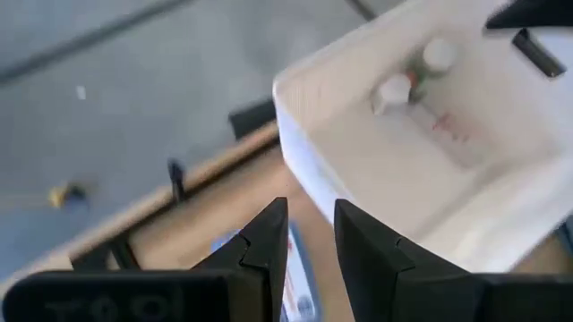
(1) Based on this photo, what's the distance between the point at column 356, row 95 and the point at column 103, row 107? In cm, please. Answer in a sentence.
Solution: The distance is about 140 centimetres.
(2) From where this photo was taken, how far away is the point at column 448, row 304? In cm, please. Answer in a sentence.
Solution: Its depth is about 5 centimetres.
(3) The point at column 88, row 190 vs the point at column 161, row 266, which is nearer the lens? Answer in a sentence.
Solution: The point at column 161, row 266 is nearer the lens.
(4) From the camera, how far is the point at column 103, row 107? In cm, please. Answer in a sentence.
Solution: The camera is 144 centimetres from the point at column 103, row 107.
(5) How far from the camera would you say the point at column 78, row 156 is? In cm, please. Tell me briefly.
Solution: Depth: 136 centimetres.
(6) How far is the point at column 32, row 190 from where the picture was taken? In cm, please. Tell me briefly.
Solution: About 130 centimetres.
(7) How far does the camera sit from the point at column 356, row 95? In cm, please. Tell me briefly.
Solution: 53 centimetres.
